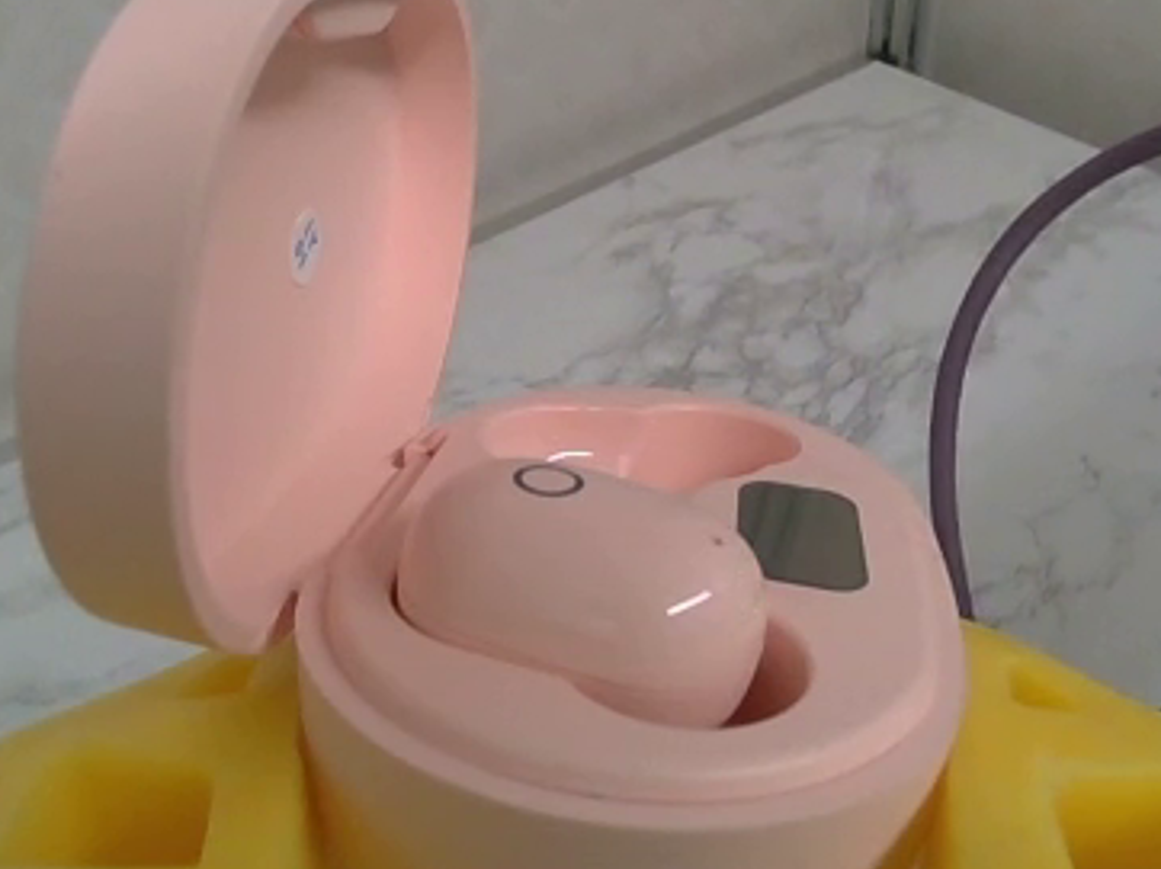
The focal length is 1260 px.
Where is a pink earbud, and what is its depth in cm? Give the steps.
Position in the image: (601, 578)
Endpoints: (420, 512), (762, 649)
Span in the image = sqrt((762 - 420)^2 + (649 - 512)^2) = 368 px
Actual span ≈ 2.0 cm
Distance = focal length * actual span / span in the image = 1260 * 2.0 / 368 = 6.8 cm
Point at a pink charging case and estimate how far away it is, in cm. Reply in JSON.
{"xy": [245, 274], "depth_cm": 7.5}
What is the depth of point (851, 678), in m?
0.065
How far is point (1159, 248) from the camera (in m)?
0.730
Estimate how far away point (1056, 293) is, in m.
0.696
